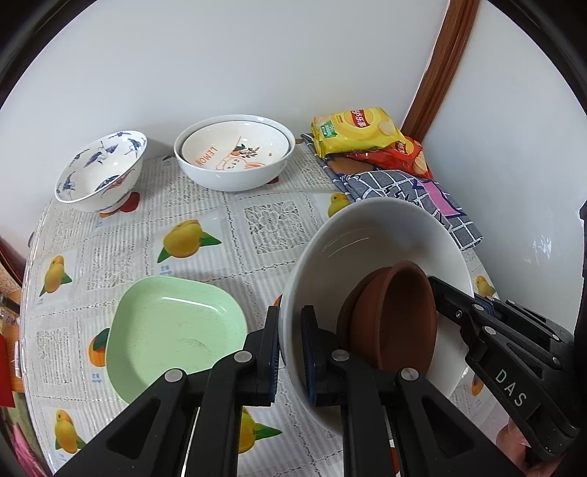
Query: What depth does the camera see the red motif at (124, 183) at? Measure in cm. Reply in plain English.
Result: The distance from the camera to the red motif at (124, 183) comes out to 24 centimeters.
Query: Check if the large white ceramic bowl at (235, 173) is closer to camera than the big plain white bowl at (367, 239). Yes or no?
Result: no
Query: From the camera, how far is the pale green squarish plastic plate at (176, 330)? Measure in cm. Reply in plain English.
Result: Relative to the camera, the pale green squarish plastic plate at (176, 330) sits at a depth of 21 centimeters.
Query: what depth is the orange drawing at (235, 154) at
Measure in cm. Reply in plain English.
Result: From the lens, the orange drawing at (235, 154) is about 37 centimeters away.
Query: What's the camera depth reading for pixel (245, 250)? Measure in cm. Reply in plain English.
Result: Pixel (245, 250) has a depth from the camera of 29 centimeters.
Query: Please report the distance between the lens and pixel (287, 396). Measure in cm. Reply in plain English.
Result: The distance between the lens and pixel (287, 396) is 20 centimeters.
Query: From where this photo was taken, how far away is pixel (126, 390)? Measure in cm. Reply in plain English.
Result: Along the camera's viewing axis, pixel (126, 390) is 14 centimeters out.
